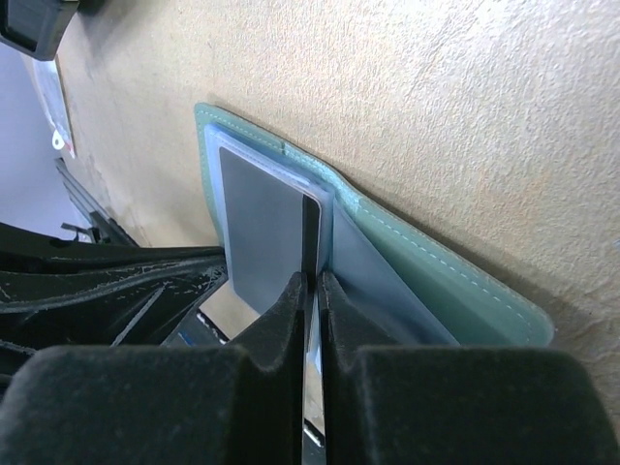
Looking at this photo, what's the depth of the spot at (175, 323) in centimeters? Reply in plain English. Close to 20.2 cm.
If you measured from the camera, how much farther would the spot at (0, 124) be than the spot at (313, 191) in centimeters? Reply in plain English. About 43.5 cm further away.
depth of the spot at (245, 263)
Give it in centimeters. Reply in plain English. 18.3 cm, roughly.
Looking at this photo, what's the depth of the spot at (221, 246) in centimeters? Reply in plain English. That's 21.3 cm.
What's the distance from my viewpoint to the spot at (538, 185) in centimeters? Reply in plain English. The spot at (538, 185) sits about 8.0 cm away.
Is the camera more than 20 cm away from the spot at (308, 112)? No
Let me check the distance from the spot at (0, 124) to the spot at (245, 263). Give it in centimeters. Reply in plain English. Approximately 60.5 cm.
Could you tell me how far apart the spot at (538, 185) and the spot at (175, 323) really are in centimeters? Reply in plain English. About 18.2 cm, straight-line.
